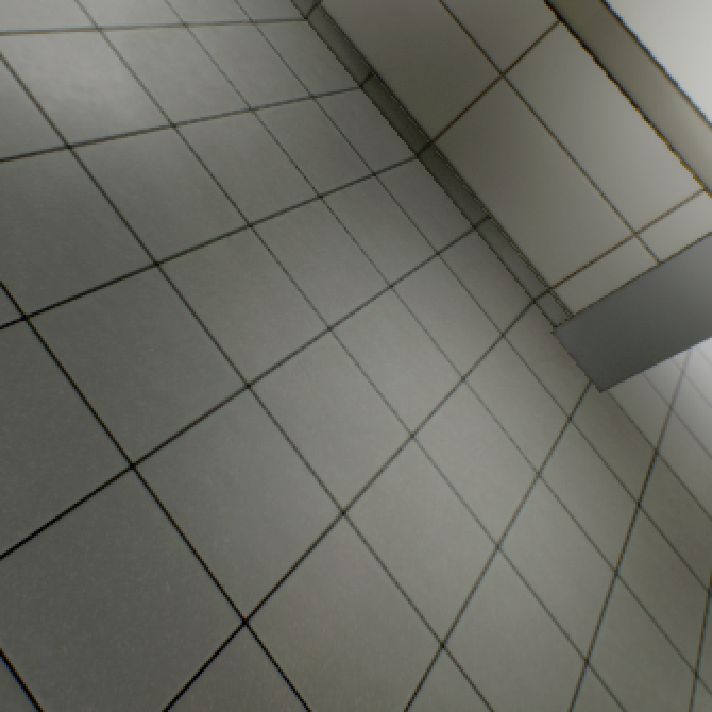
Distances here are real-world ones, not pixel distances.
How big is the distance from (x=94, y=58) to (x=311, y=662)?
221cm

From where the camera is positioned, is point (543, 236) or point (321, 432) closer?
point (321, 432)

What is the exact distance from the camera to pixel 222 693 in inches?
66.2

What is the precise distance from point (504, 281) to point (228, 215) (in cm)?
169

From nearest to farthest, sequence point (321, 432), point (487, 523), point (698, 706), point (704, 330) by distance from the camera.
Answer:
point (321, 432), point (487, 523), point (698, 706), point (704, 330)

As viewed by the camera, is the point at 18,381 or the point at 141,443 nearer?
the point at 18,381

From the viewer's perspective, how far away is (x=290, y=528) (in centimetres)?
203

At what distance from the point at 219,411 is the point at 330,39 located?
252cm

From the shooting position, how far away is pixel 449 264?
3.36 meters

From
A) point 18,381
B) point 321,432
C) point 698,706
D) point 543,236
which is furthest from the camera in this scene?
point 543,236

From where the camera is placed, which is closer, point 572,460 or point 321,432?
point 321,432

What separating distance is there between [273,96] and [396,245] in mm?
909

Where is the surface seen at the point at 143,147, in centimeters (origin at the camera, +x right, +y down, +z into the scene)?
(-78, -77, 239)

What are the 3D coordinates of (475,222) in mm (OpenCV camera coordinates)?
(628, -734, 3699)

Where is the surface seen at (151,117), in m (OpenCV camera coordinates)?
(-0.79, -0.92, 2.49)

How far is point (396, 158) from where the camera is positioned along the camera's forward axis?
11.7ft

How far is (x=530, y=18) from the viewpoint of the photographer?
3167 millimetres

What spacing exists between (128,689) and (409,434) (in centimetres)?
133

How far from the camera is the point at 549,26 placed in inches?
124

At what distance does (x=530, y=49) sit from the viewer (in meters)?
3.23

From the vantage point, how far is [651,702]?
2724 mm

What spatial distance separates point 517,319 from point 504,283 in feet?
0.74

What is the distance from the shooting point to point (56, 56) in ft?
7.61
